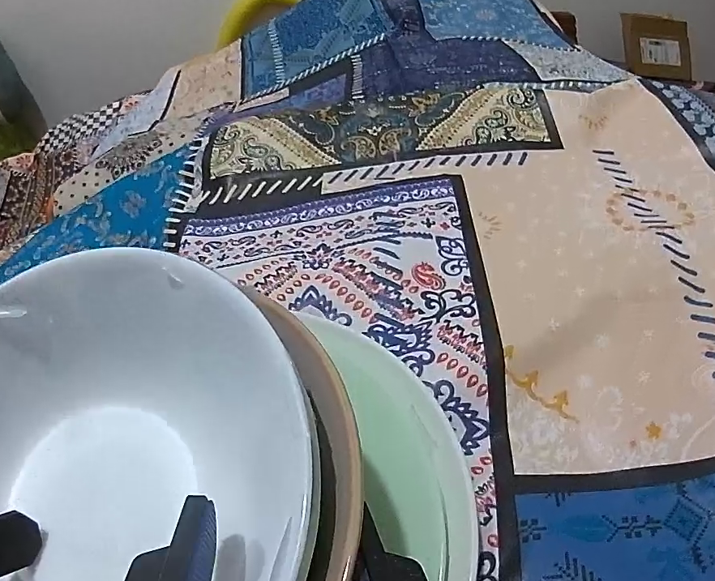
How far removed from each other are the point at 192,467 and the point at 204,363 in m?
0.03

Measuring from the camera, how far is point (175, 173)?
349 millimetres

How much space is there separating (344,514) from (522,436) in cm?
10.4

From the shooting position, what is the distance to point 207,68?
0.81 metres

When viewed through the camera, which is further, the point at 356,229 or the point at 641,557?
the point at 356,229

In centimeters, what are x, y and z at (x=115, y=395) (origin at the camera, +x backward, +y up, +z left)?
(-14.8, -3.2, 7.9)

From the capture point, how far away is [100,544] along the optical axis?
120mm

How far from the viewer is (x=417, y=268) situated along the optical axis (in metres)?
0.24

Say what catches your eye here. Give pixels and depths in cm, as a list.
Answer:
- tan-rimmed bowl [348,448]: 10.0 cm
- pale green bowl [413,472]: 14.2 cm
- white bowl [90,424]: 14.6 cm

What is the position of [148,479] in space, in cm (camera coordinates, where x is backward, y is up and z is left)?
(-13.3, -5.6, 6.2)

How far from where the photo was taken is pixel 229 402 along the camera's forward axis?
12.8cm

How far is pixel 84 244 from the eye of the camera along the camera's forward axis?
36.3 cm

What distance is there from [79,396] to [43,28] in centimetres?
178.6

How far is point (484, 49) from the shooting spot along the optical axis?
533 mm

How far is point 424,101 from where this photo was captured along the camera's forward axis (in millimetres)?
348

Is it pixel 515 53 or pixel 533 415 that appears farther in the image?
pixel 515 53

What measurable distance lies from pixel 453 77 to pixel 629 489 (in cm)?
44.6

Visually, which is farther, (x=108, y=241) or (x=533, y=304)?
(x=108, y=241)
